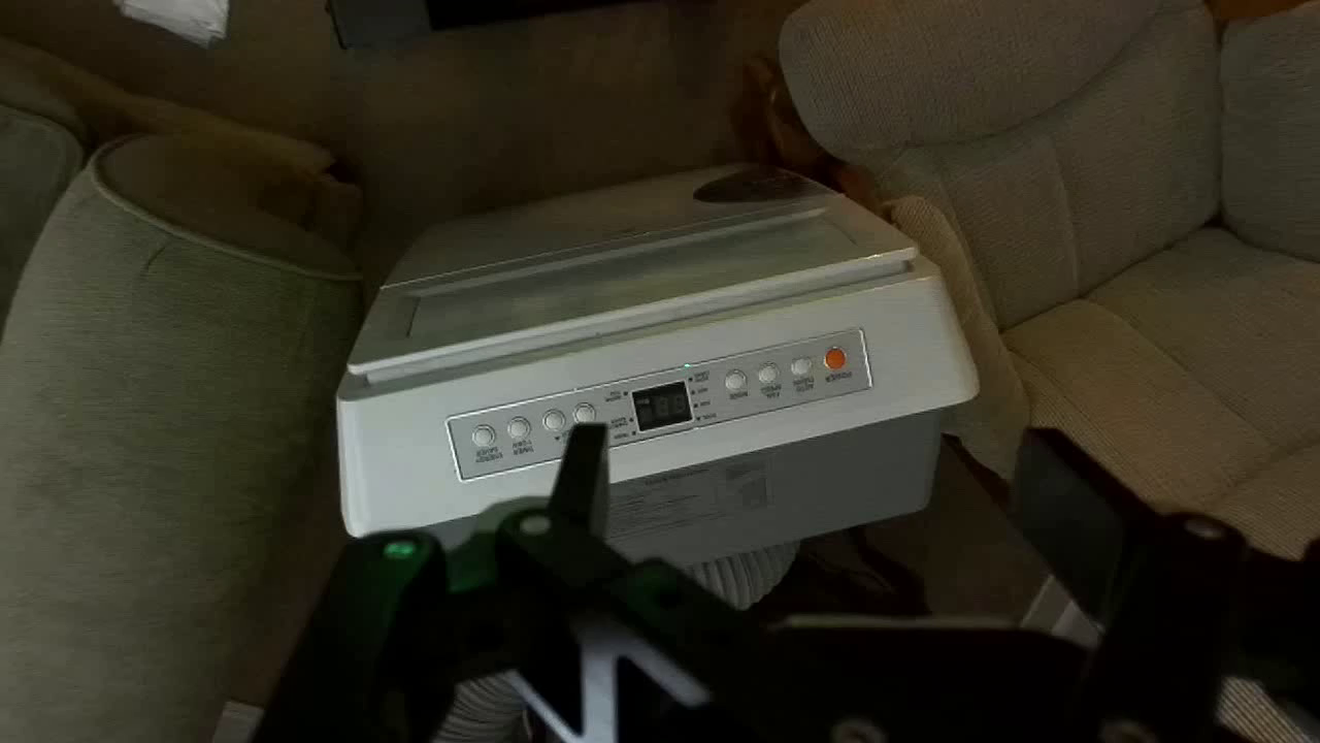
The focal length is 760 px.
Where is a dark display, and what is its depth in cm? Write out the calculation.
Position in the image: (662, 400)
Opposite edges: (636, 412), (688, 400)
Size in pixels = √((688 − 636)² + (412 − 400)²) = 53 px
Real size ≈ 4.0 cm
Depth = focal length × real size / size in pixels = 760 × 4.0 / 53 = 57.4 cm
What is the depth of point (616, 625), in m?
0.089
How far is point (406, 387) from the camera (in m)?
0.543
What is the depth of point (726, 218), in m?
0.714
